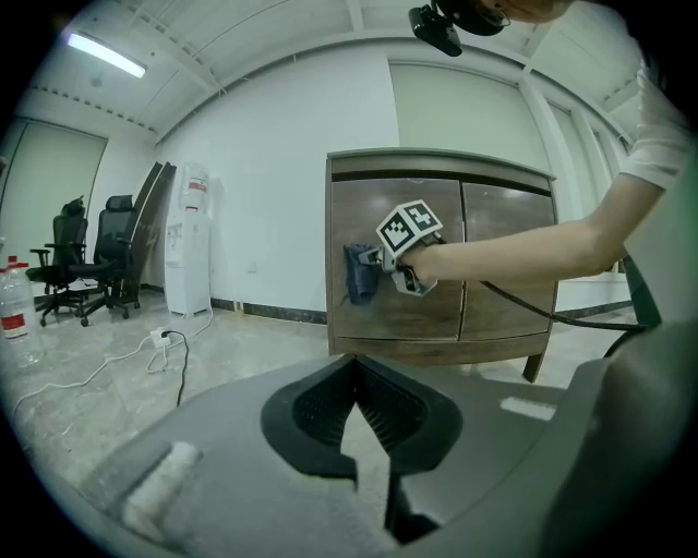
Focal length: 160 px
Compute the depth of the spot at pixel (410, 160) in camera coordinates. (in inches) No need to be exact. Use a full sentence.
From the lens, the spot at pixel (410, 160) is about 15 in away.
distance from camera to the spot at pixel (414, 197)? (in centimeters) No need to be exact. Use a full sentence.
The spot at pixel (414, 197) appears at a camera distance of 39 cm.
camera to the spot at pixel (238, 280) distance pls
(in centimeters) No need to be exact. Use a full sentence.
The spot at pixel (238, 280) has a depth from the camera of 115 cm.
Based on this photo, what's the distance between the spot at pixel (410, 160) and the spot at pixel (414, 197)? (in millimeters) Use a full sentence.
The real-world distance between the spot at pixel (410, 160) and the spot at pixel (414, 197) is approximately 112 mm.
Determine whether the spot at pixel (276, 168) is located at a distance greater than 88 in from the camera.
nope
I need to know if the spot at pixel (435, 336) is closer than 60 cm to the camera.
yep
